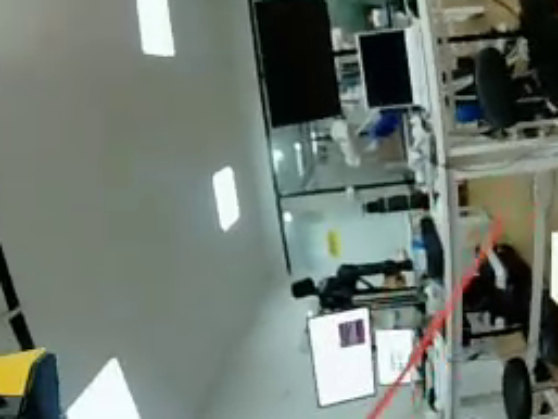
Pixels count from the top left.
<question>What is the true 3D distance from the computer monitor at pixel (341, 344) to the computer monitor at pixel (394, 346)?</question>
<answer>305 mm.</answer>
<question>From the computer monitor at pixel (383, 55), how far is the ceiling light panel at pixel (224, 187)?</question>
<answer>3137 mm.</answer>
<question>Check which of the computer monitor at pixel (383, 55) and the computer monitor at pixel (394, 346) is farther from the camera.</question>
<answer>The computer monitor at pixel (394, 346).</answer>
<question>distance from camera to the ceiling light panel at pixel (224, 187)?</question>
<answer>4811 mm.</answer>
